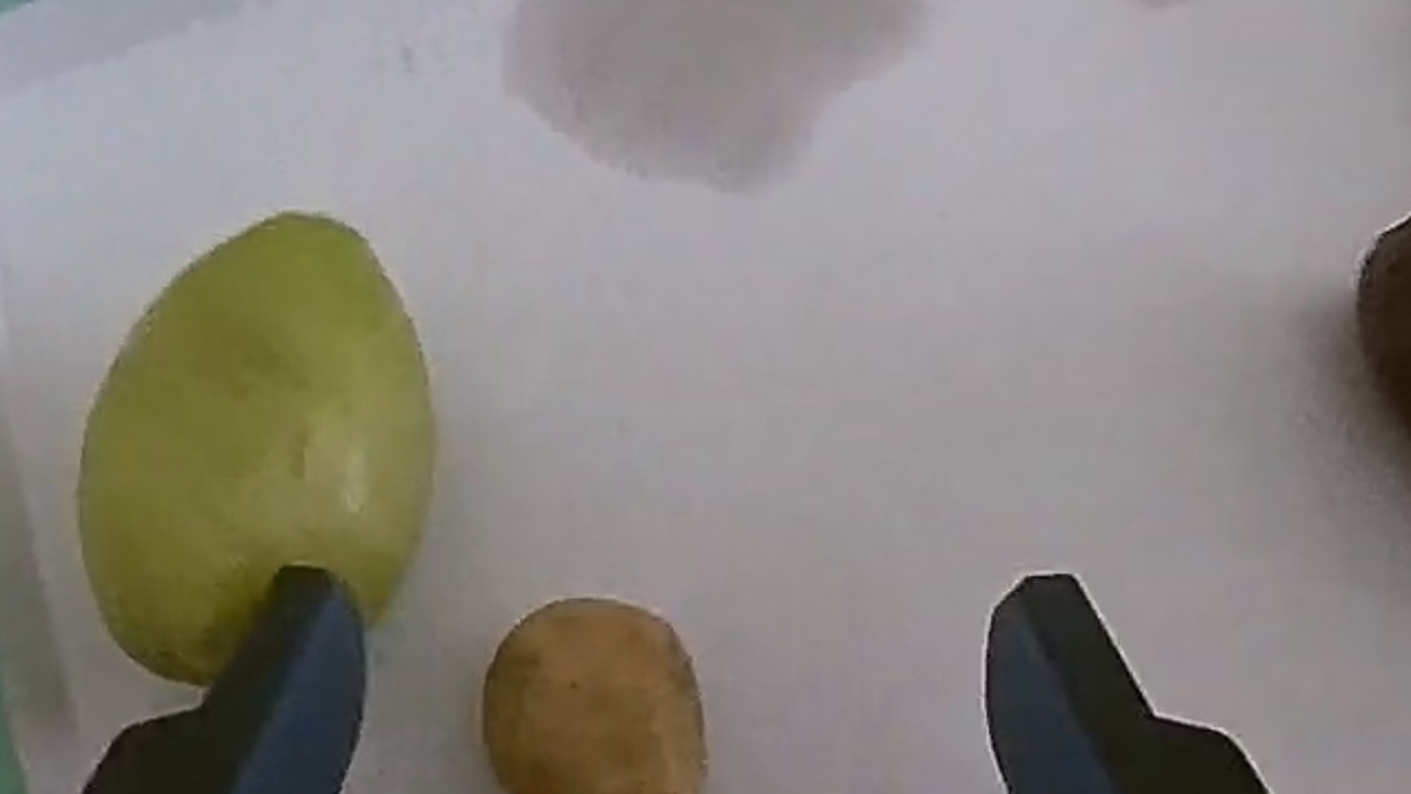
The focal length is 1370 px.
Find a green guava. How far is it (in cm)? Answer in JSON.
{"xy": [256, 441], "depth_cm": 13.0}
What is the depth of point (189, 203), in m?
0.181
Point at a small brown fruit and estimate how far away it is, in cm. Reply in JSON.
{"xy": [589, 719], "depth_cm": 13.3}
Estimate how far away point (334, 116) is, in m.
0.187
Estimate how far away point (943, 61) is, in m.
0.194
